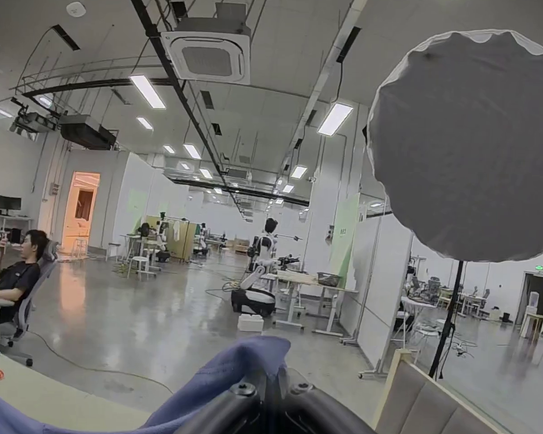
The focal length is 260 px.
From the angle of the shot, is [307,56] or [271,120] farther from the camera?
[271,120]

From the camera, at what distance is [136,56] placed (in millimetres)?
4069

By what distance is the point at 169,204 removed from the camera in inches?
276.51

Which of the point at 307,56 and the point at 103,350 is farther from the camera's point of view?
the point at 307,56

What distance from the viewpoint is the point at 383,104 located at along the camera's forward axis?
71.6cm

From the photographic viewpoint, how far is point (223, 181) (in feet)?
24.349

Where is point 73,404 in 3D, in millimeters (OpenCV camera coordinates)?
(-747, 641, 568)

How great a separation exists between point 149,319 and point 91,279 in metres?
2.133

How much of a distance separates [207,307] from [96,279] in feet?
7.515

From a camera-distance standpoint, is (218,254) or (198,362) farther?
(218,254)

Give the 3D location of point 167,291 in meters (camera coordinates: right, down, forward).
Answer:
(-1.885, 1.292, 4.218)

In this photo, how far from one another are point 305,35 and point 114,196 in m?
5.798

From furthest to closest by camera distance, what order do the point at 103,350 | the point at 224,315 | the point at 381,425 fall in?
the point at 224,315 → the point at 103,350 → the point at 381,425

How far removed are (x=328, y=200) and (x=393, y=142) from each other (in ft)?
17.232

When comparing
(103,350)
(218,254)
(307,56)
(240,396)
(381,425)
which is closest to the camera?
(240,396)

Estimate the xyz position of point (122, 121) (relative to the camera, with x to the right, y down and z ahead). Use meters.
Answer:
(-4.269, -2.938, 6.434)

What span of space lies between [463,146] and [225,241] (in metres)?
6.756

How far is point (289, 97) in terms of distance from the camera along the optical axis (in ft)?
19.692

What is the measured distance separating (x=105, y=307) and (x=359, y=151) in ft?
20.375

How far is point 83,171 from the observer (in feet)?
19.586

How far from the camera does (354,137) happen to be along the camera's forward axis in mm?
6142

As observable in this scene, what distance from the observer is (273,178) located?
768.3 cm

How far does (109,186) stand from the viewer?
19.831 feet
